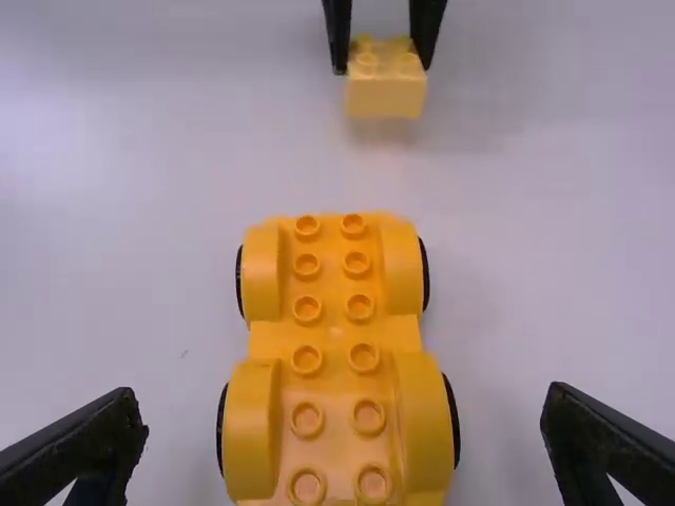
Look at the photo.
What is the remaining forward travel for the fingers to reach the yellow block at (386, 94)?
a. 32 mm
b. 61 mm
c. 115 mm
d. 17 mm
c
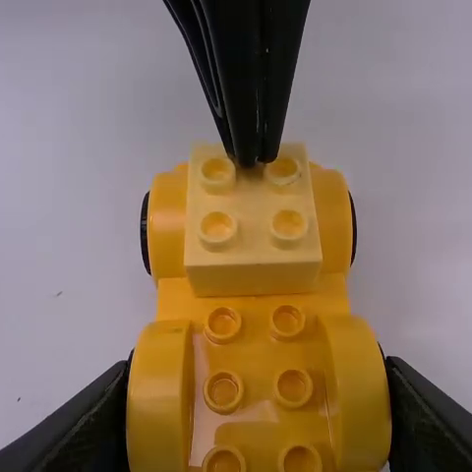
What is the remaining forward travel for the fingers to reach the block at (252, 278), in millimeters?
9 mm.
